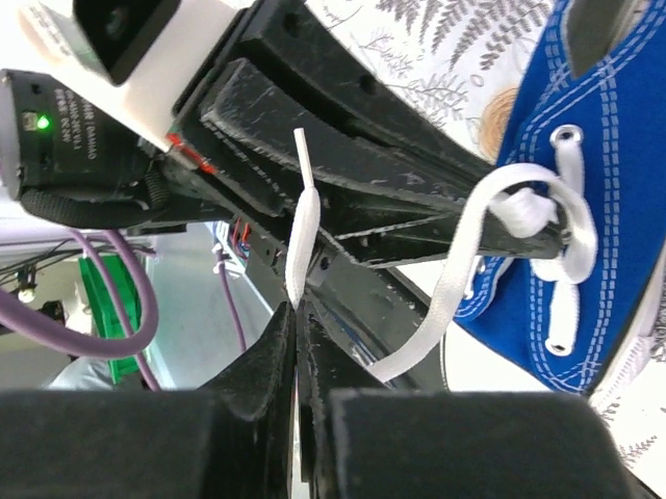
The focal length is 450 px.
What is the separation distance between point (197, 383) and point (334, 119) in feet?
1.984

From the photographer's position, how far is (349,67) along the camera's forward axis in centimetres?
15.4

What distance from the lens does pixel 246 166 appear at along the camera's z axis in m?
0.160

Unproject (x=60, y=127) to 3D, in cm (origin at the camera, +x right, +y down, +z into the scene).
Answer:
(-11.4, -5.1, 18.0)

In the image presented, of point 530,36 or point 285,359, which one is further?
point 530,36

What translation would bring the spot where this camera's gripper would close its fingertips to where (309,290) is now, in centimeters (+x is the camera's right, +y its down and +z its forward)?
(-0.9, 1.6, 24.9)

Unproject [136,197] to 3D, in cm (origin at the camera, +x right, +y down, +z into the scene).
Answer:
(-10.2, -2.7, 22.6)

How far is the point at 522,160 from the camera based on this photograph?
0.560 ft

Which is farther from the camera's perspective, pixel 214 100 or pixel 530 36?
pixel 530 36

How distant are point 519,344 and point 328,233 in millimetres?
99

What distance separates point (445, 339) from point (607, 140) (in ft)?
0.420

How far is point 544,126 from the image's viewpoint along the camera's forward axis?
0.541 feet

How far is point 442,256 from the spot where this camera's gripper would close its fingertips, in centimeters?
6.6

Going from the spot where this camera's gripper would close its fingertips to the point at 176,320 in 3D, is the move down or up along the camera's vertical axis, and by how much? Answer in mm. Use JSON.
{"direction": "down", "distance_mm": 96}

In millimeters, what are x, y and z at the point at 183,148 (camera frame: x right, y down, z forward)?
(-52, -35, 152)

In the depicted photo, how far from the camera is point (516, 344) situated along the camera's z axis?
0.675 ft

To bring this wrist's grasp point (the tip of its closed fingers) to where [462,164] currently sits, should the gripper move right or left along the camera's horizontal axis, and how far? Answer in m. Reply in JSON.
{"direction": "right", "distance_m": 0.055}

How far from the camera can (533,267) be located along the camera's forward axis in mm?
184

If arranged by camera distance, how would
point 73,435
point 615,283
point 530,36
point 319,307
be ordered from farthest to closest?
point 319,307 → point 530,36 → point 615,283 → point 73,435

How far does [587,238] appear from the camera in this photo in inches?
6.26

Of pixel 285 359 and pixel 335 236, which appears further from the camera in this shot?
pixel 335 236

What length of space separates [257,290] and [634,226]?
369 millimetres

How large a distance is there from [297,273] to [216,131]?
5.5cm

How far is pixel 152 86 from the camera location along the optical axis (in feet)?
0.478

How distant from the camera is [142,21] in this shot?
13.5 cm

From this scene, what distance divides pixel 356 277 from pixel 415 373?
0.277ft

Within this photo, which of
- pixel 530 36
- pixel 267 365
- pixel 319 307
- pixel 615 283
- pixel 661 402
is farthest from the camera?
pixel 319 307
